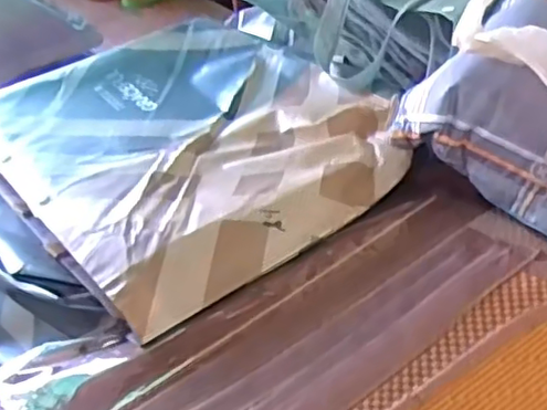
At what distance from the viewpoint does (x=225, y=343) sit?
0.581 meters

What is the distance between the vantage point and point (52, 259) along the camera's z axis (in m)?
0.741

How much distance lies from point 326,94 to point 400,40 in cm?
11.0

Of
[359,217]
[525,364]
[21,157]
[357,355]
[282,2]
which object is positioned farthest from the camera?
[282,2]

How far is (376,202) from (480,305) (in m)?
0.190

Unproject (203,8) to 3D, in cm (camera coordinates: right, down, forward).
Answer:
(-25.2, -71.8, 259.9)

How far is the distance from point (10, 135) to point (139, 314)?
41.7cm

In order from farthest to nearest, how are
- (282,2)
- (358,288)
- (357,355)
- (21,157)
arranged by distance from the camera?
(282,2) → (21,157) → (358,288) → (357,355)

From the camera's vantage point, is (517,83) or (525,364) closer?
(525,364)

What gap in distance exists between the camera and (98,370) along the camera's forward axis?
58.1 centimetres

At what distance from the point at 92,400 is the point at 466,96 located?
1.393 feet

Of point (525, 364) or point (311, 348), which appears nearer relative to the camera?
point (525, 364)

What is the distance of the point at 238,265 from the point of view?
635 mm

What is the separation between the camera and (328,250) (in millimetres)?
666

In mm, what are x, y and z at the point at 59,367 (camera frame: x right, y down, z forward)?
(-182, 138, 598)

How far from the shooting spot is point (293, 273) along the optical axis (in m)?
0.647

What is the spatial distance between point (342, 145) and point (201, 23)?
1.482ft

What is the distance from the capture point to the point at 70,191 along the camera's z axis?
76.1 cm

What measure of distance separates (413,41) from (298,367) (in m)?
0.452

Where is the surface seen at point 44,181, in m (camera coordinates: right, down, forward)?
(-0.249, -0.025, 0.780)

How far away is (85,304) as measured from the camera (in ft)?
2.218

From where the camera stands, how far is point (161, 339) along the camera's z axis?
1.930 feet

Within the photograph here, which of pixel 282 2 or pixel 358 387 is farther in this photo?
pixel 282 2
